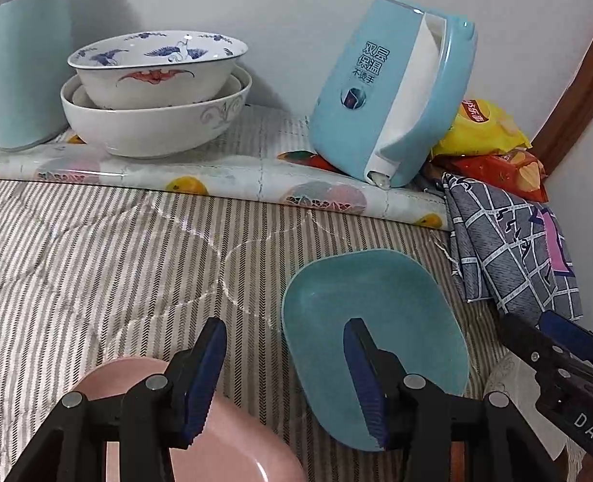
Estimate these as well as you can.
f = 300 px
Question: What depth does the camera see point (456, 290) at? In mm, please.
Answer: About 276 millimeters from the camera.

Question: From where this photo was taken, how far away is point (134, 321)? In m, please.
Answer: Close to 0.175 meters.

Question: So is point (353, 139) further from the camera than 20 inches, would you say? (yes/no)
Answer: no

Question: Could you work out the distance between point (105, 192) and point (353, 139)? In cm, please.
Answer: Best guess: 24.5 centimeters.

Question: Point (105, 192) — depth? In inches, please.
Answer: 9.0 inches, roughly.

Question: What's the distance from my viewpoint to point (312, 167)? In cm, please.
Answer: 29.3 centimeters.

